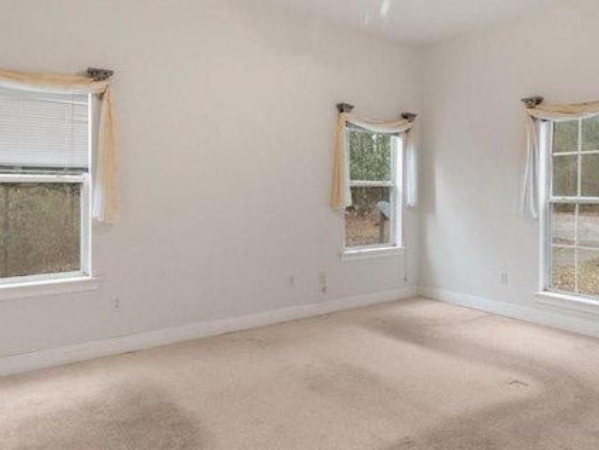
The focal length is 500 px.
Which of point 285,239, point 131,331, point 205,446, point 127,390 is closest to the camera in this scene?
point 205,446

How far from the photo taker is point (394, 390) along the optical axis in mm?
3256

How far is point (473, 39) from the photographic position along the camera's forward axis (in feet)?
17.2

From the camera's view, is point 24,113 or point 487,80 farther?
point 487,80

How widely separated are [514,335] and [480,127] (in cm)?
219

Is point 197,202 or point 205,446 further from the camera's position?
point 197,202

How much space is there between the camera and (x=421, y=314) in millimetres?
5190

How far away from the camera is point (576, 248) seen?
4.58 m

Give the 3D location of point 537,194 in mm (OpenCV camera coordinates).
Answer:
(2290, -296, 4713)

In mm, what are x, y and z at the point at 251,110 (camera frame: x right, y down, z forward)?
(-442, -1066, 4647)

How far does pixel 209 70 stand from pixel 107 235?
5.40ft

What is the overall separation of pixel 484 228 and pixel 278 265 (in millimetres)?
2241

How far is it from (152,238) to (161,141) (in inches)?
31.4

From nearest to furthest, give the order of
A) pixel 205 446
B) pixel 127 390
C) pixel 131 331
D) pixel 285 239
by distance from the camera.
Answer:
pixel 205 446 < pixel 127 390 < pixel 131 331 < pixel 285 239

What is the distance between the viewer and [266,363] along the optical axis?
12.4 ft

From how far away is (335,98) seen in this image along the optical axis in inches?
204

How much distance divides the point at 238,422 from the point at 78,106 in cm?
258

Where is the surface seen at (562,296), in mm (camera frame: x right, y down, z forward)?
(2468, 670, 4620)

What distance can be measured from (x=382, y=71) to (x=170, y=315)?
343 cm

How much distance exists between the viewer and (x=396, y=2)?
4474 mm

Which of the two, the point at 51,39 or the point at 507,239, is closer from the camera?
the point at 51,39

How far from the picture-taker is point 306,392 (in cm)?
326

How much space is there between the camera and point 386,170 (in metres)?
5.80
